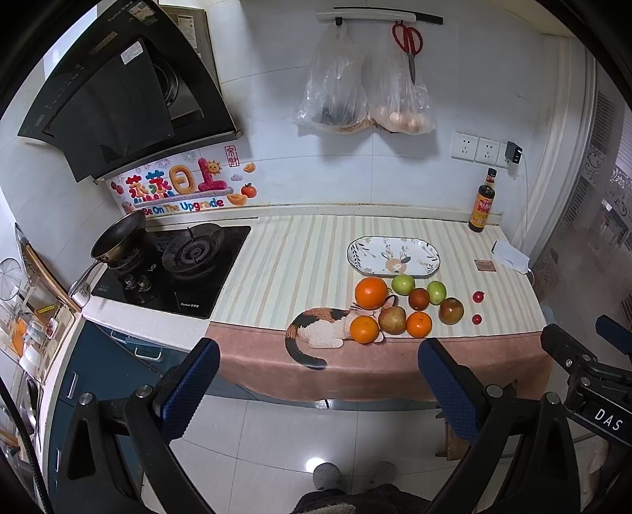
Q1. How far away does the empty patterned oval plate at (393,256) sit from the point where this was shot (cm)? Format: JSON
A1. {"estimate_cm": 70.9}

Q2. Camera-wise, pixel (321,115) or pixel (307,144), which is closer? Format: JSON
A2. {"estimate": "pixel (321,115)"}

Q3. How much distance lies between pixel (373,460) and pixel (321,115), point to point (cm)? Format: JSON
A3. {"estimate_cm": 140.0}

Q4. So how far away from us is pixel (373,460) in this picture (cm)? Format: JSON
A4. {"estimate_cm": 89.6}

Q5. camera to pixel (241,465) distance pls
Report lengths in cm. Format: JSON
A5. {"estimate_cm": 90.3}

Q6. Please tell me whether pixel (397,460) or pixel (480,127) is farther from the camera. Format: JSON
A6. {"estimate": "pixel (397,460)"}

